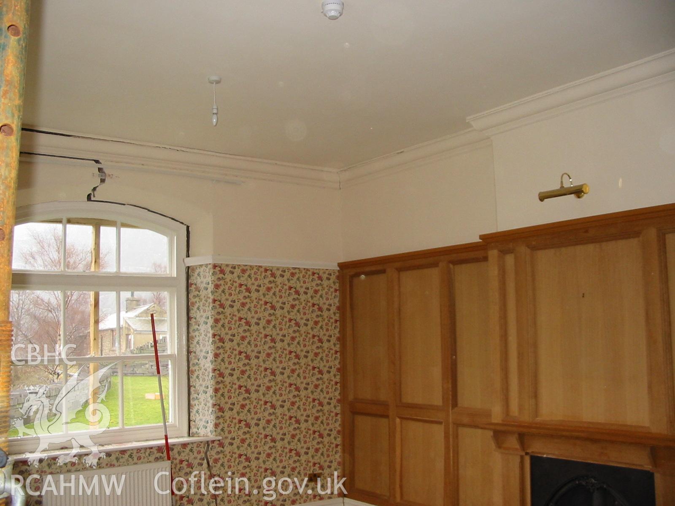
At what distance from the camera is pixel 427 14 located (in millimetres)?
2979

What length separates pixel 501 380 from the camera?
3939mm

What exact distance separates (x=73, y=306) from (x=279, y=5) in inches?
118

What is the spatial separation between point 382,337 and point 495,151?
6.25 ft

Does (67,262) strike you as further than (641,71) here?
Yes

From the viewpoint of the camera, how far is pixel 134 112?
13.9 feet

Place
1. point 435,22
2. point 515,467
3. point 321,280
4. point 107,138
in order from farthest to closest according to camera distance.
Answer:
1. point 321,280
2. point 107,138
3. point 515,467
4. point 435,22

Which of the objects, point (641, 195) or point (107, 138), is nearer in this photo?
point (641, 195)

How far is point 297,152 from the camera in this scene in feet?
17.1

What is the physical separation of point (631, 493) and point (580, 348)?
80cm

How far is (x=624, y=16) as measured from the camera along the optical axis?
304cm

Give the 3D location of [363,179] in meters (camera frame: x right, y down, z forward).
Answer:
(0.23, -0.66, 5.72)

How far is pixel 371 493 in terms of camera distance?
17.5ft

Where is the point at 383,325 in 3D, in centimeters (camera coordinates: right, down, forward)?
(39, 62, 540)

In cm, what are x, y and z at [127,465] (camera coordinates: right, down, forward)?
(-151, 153, 457)

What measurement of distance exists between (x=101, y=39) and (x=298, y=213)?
276 centimetres

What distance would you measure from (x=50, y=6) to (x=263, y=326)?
3.09 metres

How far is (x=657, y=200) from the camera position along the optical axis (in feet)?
11.3

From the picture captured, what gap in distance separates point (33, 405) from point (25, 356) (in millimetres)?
360

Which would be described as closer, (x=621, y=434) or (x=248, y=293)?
(x=621, y=434)

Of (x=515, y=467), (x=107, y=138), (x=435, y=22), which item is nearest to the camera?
(x=435, y=22)

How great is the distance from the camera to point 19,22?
1592 mm

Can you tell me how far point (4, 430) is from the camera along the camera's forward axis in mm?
1482
